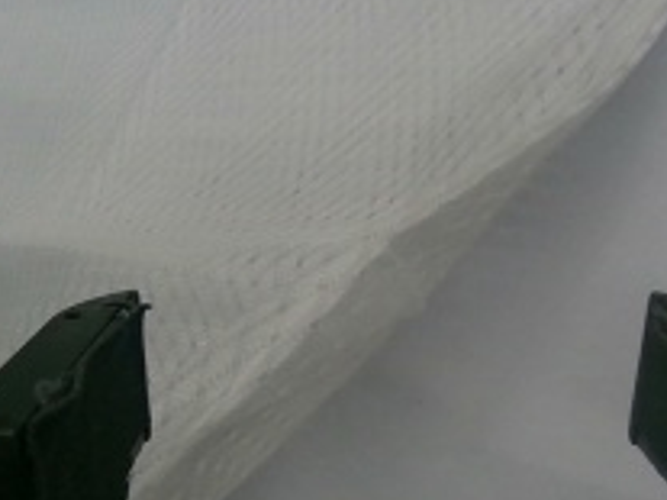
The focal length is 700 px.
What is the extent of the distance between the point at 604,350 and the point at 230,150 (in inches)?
5.58

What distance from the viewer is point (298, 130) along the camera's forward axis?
0.783 feet

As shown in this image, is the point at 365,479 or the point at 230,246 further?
the point at 230,246

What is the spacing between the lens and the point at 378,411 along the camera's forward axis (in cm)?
17.9

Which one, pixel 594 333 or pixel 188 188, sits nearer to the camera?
pixel 594 333

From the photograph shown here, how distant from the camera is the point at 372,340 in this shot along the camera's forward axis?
18.8cm

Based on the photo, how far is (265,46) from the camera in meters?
0.265

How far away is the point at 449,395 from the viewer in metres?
0.174

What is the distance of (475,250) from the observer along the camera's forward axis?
0.190 meters

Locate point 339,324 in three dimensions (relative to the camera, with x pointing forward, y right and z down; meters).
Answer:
(0.192, 0.002, 0.021)

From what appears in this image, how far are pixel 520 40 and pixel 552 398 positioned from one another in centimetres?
11.3

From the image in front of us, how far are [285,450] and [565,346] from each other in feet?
0.251

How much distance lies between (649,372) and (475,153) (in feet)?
0.402

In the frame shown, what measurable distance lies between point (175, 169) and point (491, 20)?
0.387ft

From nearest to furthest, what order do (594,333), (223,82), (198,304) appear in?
(594,333) → (198,304) → (223,82)

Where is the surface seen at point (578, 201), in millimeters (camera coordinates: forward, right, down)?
(185, 64, -13)

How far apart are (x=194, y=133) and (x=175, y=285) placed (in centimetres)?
6.3

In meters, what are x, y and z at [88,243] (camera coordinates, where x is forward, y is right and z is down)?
(0.251, -0.087, -0.002)

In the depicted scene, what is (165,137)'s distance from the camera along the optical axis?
0.263 m

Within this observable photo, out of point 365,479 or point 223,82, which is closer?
point 365,479

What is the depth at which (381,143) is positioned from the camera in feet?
0.727

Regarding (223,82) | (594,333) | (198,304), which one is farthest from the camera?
(223,82)

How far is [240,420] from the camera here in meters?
0.191
